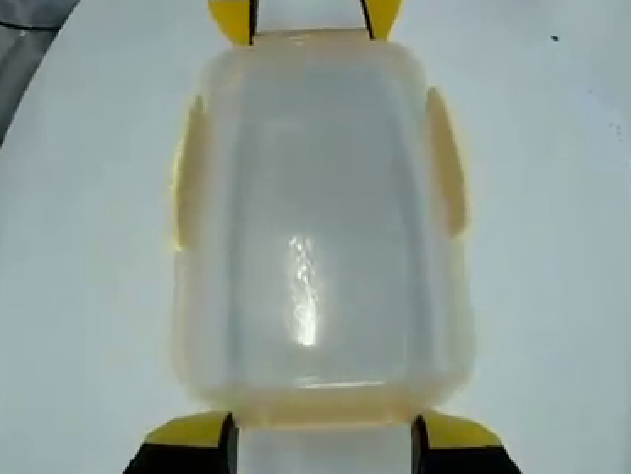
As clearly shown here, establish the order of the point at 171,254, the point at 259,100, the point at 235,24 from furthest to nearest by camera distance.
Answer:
the point at 259,100 > the point at 171,254 > the point at 235,24

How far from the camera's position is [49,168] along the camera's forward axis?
23.5 cm

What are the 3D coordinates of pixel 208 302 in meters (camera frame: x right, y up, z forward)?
(-0.058, -0.035, 0.187)

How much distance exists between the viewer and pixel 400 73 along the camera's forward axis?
24.7cm

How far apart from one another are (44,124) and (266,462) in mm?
337

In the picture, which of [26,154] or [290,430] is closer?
[290,430]

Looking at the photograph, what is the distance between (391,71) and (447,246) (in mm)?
140

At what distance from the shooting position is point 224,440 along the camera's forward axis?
8.3cm

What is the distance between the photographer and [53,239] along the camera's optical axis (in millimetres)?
212

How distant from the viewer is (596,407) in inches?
6.23

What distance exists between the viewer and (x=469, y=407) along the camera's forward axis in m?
0.167

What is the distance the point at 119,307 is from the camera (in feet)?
0.634

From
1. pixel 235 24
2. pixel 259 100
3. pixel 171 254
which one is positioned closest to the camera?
pixel 235 24

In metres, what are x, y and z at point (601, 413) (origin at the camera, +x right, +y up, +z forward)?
(0.187, -0.111, 0.156)

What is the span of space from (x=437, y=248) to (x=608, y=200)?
164 millimetres

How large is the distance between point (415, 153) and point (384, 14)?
0.089 m

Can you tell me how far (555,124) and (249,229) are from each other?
0.825ft

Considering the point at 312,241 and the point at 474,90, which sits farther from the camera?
the point at 474,90

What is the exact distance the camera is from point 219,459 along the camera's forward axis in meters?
0.073

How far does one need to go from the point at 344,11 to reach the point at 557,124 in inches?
8.31

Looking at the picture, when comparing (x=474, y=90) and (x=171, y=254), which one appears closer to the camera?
(x=171, y=254)

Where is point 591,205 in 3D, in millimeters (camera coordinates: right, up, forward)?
(204, 27, 208)

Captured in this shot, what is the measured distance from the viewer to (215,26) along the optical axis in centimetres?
28.4
